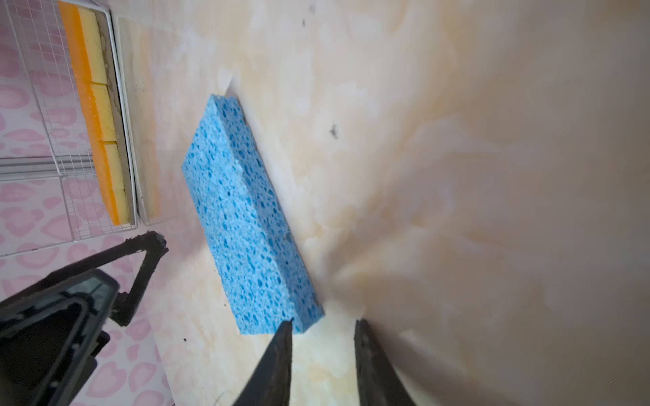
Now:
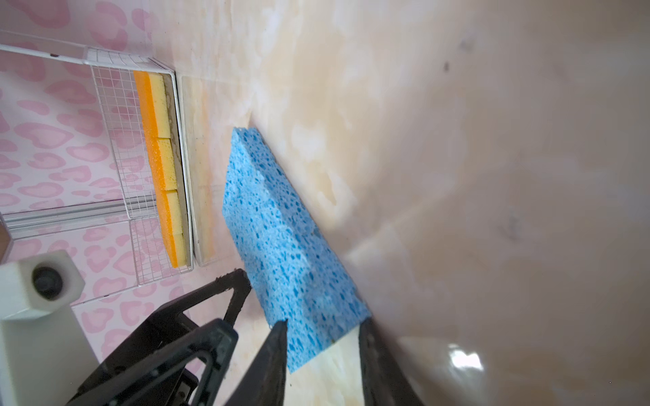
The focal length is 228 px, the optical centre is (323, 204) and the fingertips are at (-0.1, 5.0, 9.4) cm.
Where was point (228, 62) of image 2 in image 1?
[164, 7]
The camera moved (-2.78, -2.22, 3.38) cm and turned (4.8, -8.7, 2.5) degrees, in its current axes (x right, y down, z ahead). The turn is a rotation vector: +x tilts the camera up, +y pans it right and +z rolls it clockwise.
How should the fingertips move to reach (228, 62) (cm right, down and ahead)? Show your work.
In image 1: (164, 7)
Lens distortion: small
With the camera's turn undone = (164, 7) rotated by (-4.8, 8.7, -2.5) degrees = (212, 58)
Disparity in x = 212 − 228 = -16 px
Pixels from centre = 212 − 323 = -111 px
Depth = (focal length × move right − pixels from centre × move ahead) / disparity = (228 × (-2.78) − (-111) × 3.38) / (-16) = (-633.84 − (-375.18)) / (-16) = -258.66 / (-16) = 16.2 cm
Right of the camera ≈ -6.8 cm
Down from the camera ≈ -9.5 cm
Offset = (right, down, depth) − fingertips = (-6.8, -9.5, 16.2) − (-0.1, 5.0, 9.4) = (-6.7, -14.5, 6.8) cm
Between the fingers? no
